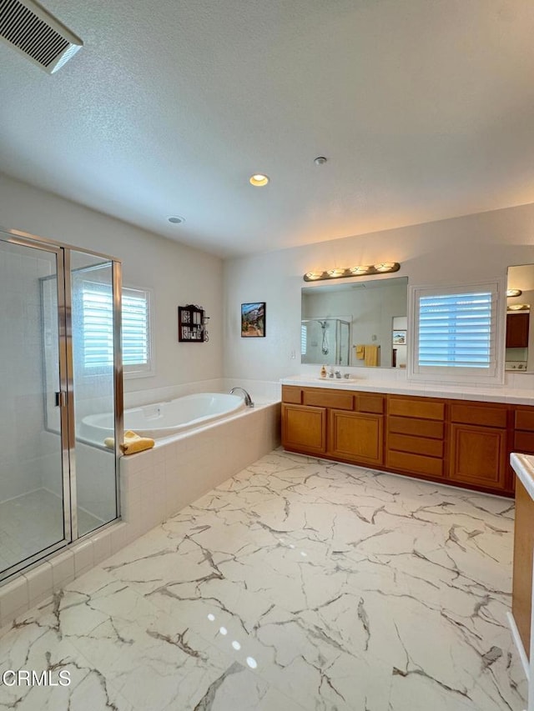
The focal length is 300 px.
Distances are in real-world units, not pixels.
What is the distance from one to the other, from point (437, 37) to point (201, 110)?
3.77ft

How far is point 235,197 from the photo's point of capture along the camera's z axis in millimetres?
2682

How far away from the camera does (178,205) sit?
286 cm

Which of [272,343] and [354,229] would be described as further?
[272,343]

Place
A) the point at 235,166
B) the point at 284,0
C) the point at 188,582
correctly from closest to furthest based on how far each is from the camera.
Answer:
the point at 284,0
the point at 188,582
the point at 235,166

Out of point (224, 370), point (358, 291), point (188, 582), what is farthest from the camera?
point (224, 370)

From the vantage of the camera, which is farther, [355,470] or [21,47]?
[355,470]

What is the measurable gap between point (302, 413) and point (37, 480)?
8.24 ft

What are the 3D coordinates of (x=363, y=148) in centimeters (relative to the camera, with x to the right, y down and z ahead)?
(63, -136, 200)

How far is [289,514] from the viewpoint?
7.84ft

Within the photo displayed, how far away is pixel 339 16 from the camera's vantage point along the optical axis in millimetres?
1207

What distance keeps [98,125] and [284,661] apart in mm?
2912

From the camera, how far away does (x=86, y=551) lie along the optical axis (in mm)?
1817

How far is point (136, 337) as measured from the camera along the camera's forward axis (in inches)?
137

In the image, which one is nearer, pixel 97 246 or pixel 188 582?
pixel 188 582

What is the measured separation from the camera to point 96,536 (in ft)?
6.27

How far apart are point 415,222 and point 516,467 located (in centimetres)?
274

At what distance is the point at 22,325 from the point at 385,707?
284 cm

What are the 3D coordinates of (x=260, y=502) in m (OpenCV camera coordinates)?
(-0.05, 1.24, 2.57)

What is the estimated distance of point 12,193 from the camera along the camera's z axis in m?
2.41

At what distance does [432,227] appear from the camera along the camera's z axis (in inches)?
128

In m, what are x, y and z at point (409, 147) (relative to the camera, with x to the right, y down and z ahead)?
(0.93, -1.36, 1.99)

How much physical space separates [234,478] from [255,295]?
254 centimetres
